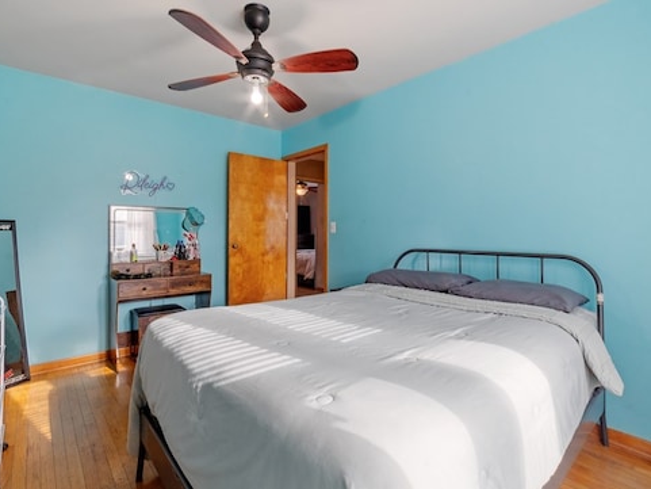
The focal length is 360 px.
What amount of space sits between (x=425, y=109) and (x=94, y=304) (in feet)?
11.4

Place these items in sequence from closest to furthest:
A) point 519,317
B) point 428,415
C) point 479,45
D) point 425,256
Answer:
1. point 428,415
2. point 519,317
3. point 479,45
4. point 425,256

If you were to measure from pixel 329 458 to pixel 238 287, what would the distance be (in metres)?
3.61

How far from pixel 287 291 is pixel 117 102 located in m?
2.73

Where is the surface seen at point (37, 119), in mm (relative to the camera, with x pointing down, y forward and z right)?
(-1070, 3184, -2472)

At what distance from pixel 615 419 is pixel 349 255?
241cm

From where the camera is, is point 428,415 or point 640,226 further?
point 640,226

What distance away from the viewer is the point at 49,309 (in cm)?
325

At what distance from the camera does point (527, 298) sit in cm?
202

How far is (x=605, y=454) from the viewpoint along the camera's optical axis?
1.97 m

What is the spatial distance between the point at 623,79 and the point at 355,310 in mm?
2003

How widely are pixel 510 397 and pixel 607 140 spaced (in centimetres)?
184

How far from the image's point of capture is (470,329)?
163 centimetres

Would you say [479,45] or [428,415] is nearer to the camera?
[428,415]

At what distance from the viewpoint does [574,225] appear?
2.22m

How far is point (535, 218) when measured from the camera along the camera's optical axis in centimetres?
239

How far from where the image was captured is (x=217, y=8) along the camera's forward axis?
216 cm

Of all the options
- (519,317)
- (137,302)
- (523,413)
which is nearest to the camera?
(523,413)

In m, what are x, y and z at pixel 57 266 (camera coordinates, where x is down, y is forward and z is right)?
(0.19, 3.30, -2.38)

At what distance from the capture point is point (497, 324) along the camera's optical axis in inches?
66.9

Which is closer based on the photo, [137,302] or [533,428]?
[533,428]

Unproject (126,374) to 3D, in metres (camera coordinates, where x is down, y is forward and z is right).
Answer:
(1.11, 3.17, -1.71)

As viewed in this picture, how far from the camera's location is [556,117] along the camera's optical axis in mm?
2291
